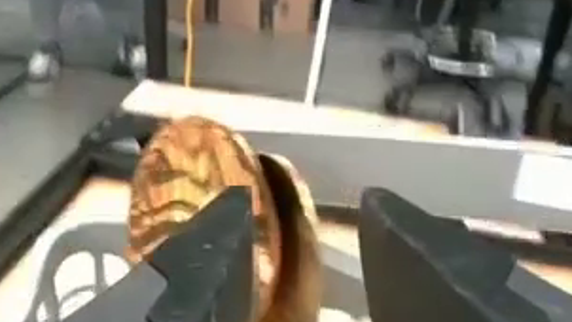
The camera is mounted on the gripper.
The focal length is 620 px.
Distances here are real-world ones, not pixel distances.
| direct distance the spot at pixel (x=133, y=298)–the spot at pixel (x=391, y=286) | 0.04 meters |
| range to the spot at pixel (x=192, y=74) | 2.49 meters |
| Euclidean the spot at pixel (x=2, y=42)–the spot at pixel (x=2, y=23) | 0.24 meters |
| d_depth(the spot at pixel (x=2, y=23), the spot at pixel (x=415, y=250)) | 3.04 meters |
